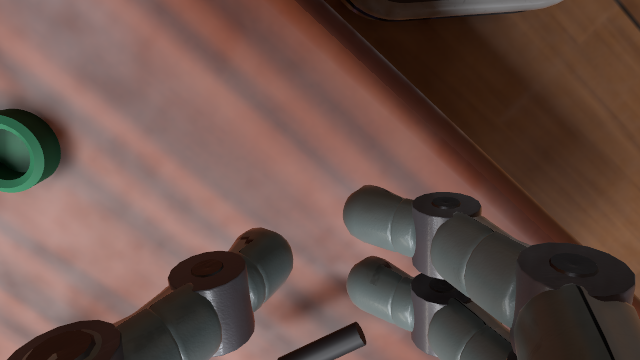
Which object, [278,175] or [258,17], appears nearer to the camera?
[258,17]

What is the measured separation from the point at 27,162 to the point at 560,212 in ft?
3.985

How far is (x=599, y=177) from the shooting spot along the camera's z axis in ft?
3.687

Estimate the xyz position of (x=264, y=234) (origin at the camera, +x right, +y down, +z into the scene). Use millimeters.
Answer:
(-15, 15, 120)

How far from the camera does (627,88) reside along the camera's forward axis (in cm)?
104.7

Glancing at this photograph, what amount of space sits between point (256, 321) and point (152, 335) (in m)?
0.246

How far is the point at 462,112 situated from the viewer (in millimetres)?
1059

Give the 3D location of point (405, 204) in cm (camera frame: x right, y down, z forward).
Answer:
(2.1, 0.6, 10.7)

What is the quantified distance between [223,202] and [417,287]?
7.75 inches

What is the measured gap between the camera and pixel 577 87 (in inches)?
41.10

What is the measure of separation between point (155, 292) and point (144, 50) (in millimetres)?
167

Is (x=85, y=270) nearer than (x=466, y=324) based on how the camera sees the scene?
No

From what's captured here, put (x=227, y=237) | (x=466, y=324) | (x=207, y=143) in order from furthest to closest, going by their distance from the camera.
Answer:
(x=227, y=237), (x=207, y=143), (x=466, y=324)

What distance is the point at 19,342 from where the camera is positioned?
321mm

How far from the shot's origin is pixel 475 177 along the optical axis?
0.939 ft

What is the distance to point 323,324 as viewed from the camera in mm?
321

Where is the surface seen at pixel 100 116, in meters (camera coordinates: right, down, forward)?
(-0.135, -0.039, 0.266)

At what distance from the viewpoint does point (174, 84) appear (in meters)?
0.260

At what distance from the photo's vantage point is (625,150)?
3.610 feet

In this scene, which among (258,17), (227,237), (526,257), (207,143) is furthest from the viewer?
(227,237)

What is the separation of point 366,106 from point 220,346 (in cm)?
19.4

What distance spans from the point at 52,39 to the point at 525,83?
1032mm

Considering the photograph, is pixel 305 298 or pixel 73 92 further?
pixel 305 298
